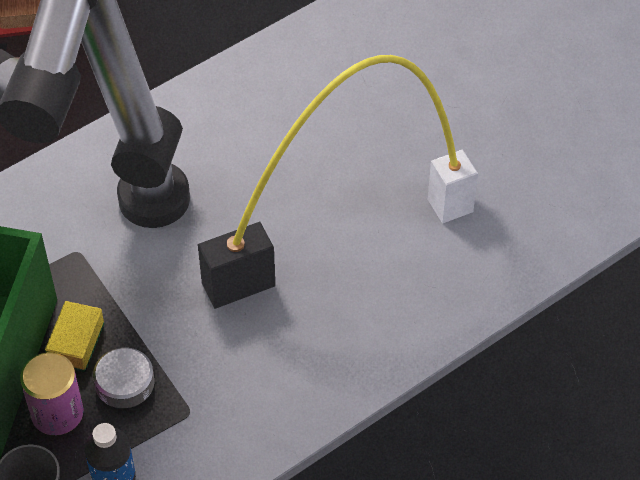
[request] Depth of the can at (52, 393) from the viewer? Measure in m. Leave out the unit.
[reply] 2.2
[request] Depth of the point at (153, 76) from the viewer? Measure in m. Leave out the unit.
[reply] 3.7
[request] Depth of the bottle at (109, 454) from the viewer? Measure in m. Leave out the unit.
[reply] 2.2
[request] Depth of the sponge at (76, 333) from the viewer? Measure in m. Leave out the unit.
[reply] 2.4
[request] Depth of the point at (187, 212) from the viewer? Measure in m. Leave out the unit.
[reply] 2.5
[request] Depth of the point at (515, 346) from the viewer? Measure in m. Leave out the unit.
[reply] 3.3
